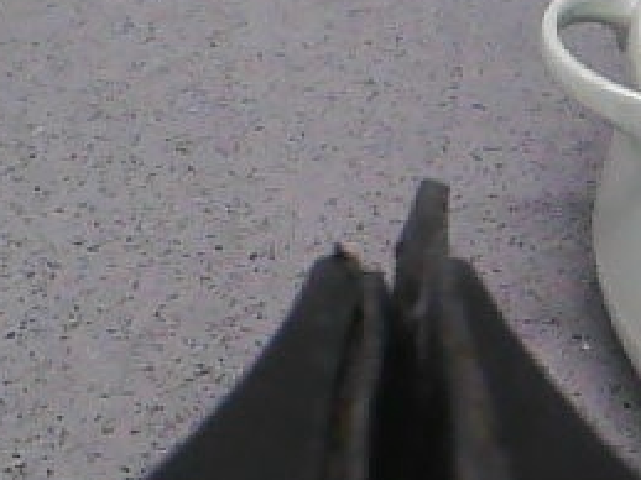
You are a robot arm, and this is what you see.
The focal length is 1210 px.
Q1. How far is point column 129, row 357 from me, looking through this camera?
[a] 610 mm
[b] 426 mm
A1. b

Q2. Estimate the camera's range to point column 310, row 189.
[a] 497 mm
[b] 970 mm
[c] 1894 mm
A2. a

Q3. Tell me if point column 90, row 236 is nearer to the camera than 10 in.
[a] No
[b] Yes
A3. a

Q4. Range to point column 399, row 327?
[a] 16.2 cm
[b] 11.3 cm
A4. b

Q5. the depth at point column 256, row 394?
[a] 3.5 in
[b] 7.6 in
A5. a

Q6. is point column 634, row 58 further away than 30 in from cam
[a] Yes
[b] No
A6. b

